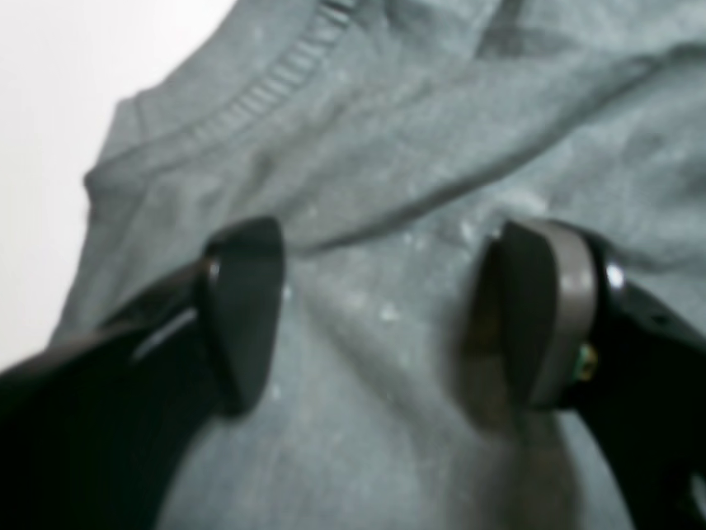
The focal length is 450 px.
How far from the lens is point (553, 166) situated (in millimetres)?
111

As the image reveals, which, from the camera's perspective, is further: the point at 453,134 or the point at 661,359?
the point at 453,134

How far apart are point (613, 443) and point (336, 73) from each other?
0.111m

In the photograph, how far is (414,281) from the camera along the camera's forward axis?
0.354 ft

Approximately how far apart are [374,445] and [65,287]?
94 mm

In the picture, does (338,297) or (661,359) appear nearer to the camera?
(661,359)

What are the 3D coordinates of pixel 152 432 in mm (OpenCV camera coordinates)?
(-32, 28, 76)

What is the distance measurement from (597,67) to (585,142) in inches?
0.89

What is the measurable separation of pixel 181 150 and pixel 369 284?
63mm

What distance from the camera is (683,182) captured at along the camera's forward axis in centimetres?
10.5

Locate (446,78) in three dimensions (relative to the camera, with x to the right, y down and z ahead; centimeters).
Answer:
(2.7, -5.2, 12.5)

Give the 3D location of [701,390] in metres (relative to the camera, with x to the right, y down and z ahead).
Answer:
(0.051, 0.018, 0.060)

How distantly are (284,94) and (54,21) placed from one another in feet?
0.219

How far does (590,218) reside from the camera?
107mm

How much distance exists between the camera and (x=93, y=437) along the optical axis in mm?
65

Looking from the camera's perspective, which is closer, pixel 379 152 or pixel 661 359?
pixel 661 359

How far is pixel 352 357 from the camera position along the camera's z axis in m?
0.108

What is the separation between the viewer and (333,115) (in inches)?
4.86

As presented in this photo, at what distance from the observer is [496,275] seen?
105 mm

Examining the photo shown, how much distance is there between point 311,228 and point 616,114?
0.291ft

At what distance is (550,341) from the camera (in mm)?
78
